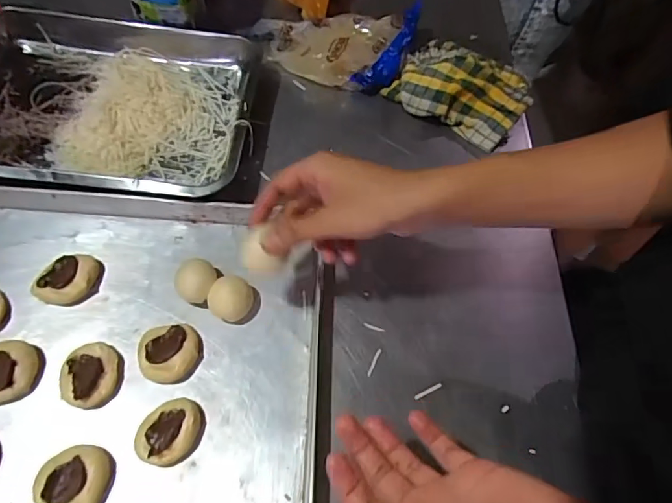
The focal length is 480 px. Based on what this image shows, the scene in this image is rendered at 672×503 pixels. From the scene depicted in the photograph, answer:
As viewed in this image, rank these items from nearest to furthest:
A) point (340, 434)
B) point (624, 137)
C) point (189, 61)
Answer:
point (340, 434)
point (624, 137)
point (189, 61)

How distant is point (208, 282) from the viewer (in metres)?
0.46

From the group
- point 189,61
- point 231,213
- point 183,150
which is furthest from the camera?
point 189,61

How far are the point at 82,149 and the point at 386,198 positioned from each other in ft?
1.21

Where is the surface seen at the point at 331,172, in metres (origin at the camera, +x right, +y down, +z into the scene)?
(-0.003, -0.062, 0.377)

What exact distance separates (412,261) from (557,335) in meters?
0.15

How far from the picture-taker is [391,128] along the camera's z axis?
616 mm

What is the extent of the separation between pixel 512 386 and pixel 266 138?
0.38 m

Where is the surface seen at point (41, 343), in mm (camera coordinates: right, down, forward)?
(-269, 85, 440)

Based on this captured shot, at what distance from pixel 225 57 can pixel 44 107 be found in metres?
0.22

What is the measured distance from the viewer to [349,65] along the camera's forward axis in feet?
2.01

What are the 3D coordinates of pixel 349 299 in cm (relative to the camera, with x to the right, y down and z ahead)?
(1.4, 4.8, 48.0)

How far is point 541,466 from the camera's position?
16.37 inches

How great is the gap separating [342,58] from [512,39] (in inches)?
21.18

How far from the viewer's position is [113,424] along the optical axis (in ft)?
1.35

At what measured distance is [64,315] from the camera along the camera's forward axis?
17.82 inches

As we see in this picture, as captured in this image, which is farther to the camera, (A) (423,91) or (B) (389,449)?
(A) (423,91)

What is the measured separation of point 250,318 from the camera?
0.46 metres

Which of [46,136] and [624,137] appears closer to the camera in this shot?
[624,137]

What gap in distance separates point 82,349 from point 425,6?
84.7 centimetres

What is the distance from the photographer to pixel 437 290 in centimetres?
48.8

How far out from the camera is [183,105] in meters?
0.58

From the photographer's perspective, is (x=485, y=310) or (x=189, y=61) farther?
(x=189, y=61)
